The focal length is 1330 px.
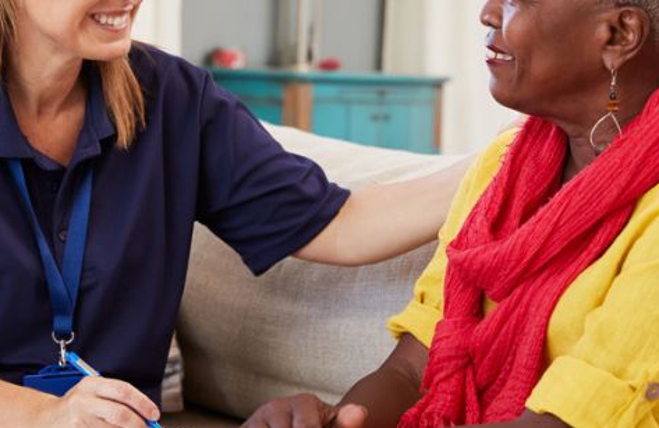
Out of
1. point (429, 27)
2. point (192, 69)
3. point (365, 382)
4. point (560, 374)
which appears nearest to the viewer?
point (560, 374)

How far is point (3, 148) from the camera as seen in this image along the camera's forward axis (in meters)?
1.70

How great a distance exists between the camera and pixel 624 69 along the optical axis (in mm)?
1356

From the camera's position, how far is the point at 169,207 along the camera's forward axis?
185 centimetres

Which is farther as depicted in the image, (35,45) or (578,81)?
(35,45)

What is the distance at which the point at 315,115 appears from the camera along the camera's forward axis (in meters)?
4.24

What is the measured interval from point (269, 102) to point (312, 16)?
1.43 feet

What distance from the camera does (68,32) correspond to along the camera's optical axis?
1713 mm

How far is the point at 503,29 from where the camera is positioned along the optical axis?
1368mm

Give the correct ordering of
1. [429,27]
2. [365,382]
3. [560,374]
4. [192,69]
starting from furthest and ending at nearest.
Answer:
[429,27] > [192,69] > [365,382] > [560,374]

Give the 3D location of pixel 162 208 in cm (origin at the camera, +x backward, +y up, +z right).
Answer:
(-181, 1, -23)

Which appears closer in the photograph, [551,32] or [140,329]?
[551,32]

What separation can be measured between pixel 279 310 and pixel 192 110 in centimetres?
37

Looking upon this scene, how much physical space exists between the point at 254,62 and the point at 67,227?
3040 millimetres

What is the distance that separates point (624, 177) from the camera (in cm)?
130

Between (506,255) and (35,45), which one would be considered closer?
(506,255)

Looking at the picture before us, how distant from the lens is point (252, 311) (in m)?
2.12

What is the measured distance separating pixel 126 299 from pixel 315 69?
2.95m

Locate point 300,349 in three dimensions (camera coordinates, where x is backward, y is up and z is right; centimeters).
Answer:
(-204, -21, -4)

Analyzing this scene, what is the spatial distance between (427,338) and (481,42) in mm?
3550

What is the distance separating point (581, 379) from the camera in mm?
1213

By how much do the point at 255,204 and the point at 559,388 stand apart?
0.77 metres

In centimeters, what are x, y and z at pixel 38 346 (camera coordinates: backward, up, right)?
(-173, -17, -38)
